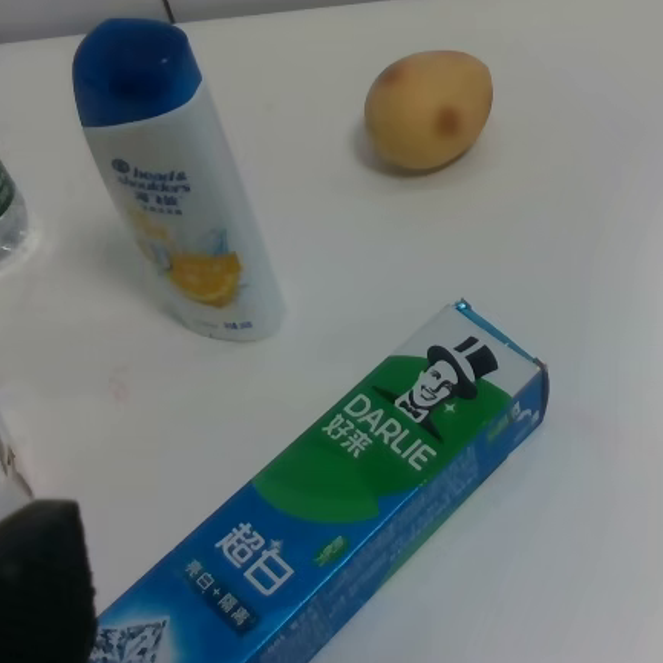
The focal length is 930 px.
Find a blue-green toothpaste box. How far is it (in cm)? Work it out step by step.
Location: (329, 535)
Edges: (258, 474), (369, 598)
Size in pixels = √((369 - 258)² + (598 - 474)²) = 166 px
True size ≈ 6.9 cm
Depth = focal length · true size / size in pixels = 930 · 6.9 / 166 = 38.7 cm
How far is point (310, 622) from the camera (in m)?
0.360
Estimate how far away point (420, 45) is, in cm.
62.0
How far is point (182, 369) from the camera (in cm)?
47.0
